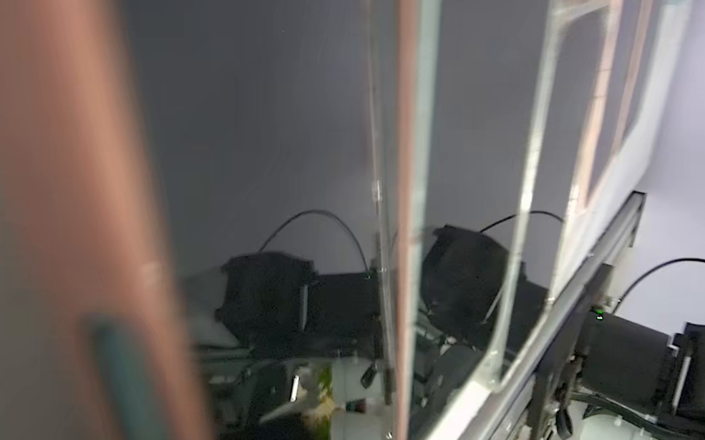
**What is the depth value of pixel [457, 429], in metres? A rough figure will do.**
0.21 m

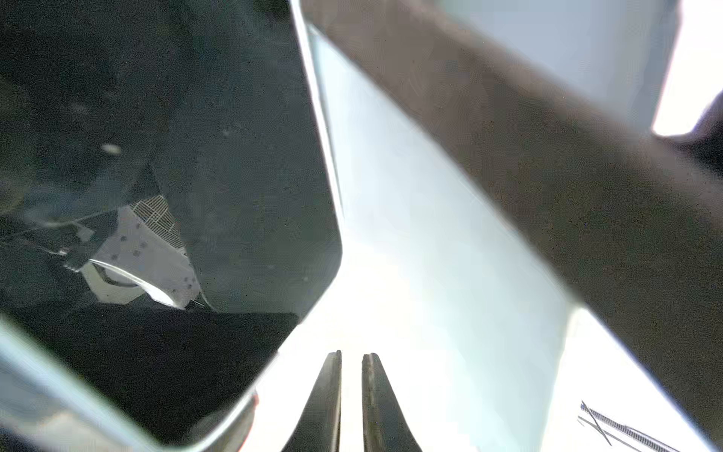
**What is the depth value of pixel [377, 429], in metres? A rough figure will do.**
0.06 m

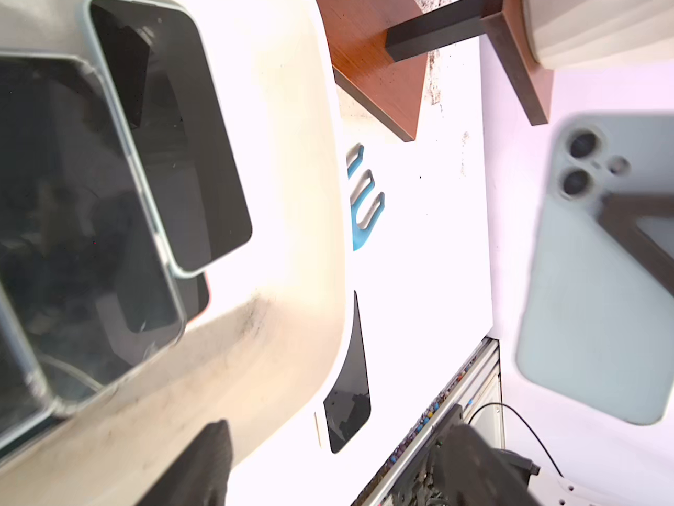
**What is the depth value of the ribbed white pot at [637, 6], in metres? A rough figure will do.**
0.21 m

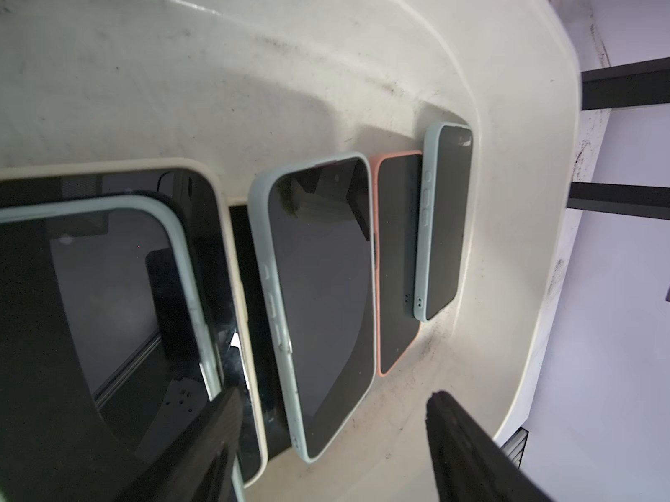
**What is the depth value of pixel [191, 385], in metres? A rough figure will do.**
0.12 m

